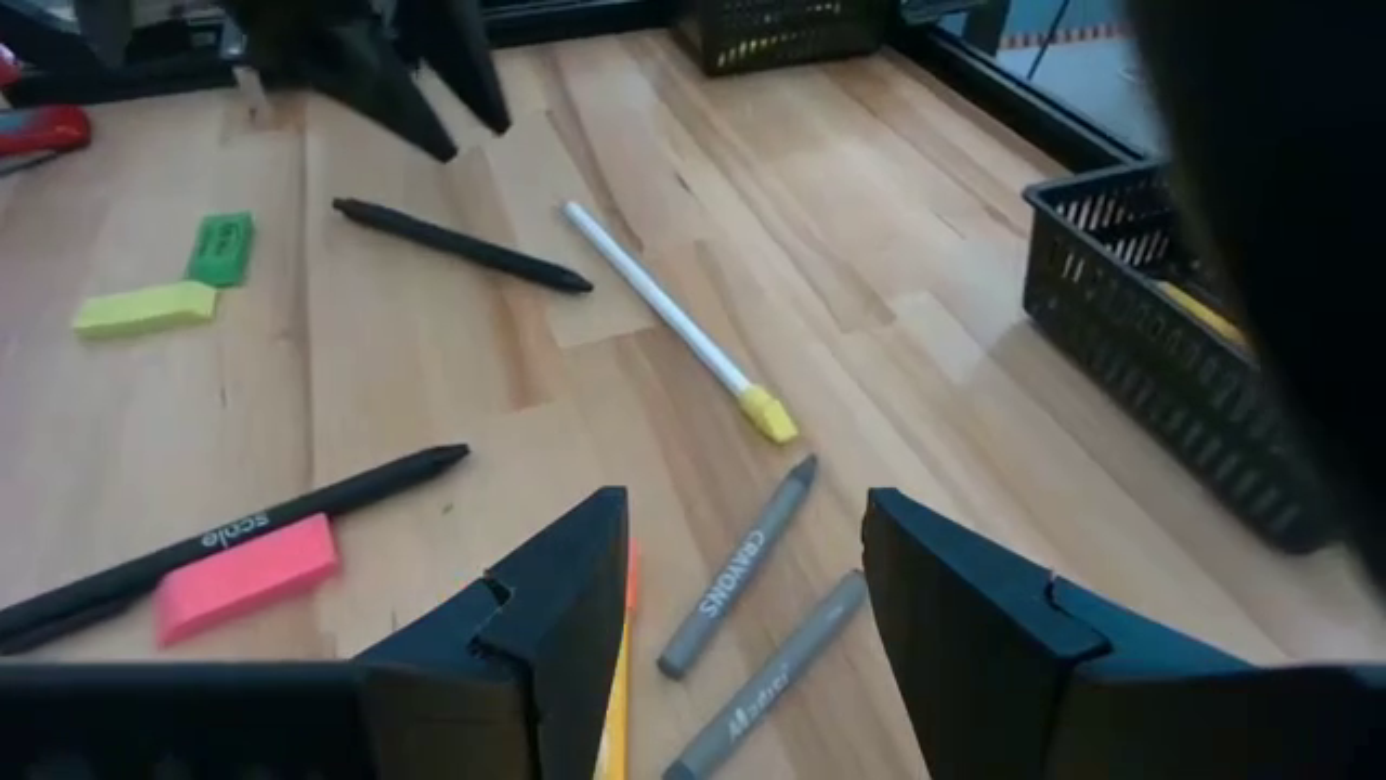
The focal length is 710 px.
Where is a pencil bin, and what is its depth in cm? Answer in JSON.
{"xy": [1166, 365], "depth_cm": 23.0}
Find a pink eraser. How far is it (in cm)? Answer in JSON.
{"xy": [267, 570], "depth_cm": 20.5}
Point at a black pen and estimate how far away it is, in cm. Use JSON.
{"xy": [362, 213], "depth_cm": 33.5}
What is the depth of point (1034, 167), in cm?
38.3
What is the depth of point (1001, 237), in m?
0.338
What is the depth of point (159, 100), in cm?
42.6
